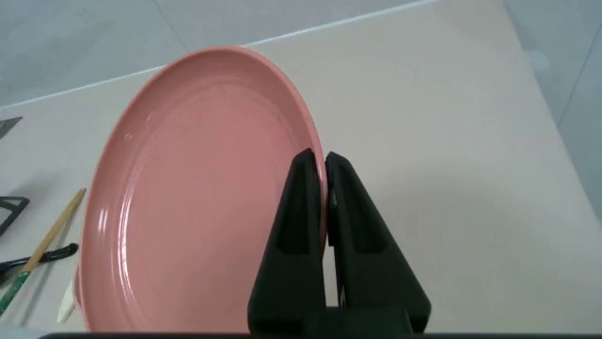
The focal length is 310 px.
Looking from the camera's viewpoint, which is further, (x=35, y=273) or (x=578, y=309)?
(x=35, y=273)

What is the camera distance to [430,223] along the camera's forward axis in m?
0.293

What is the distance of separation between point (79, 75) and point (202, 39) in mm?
474

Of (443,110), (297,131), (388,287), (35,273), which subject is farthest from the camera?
(35,273)

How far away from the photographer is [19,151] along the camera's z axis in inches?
30.92

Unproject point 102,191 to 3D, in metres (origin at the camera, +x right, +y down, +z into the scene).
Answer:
(-0.119, 0.012, 0.186)

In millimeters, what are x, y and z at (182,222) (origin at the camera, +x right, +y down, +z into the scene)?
(-64, 28, 169)

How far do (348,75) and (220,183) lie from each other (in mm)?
377

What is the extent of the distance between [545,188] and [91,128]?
2.749 ft

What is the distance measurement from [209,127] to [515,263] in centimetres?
25.9

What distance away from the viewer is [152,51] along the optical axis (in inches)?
30.61

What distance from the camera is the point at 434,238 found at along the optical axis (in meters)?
0.283

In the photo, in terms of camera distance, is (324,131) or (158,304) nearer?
(158,304)

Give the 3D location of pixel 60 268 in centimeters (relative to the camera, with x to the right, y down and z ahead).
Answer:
(-34.3, 14.0, 44.5)

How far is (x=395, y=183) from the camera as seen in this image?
1.094 feet

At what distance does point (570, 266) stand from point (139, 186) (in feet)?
1.034

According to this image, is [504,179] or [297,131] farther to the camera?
[504,179]

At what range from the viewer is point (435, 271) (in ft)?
0.870

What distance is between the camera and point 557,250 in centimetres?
24.3

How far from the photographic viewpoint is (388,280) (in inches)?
2.80

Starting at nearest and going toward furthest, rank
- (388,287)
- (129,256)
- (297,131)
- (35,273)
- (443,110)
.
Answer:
(388,287)
(297,131)
(129,256)
(443,110)
(35,273)

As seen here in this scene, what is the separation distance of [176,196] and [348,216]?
118mm

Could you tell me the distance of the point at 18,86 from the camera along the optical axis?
39.64 inches
